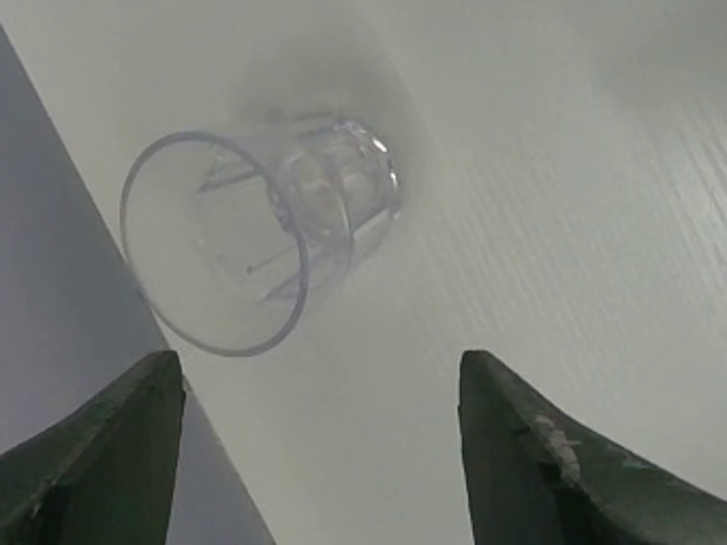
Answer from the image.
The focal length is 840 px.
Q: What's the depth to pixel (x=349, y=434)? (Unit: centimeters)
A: 40.8cm
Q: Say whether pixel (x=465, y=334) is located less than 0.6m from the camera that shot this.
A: Yes
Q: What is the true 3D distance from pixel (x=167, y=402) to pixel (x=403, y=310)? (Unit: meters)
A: 0.243m
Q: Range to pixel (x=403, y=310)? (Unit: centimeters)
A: 36.9cm
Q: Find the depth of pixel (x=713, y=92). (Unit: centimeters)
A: 28.0cm
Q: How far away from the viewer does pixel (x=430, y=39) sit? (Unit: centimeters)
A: 32.1cm
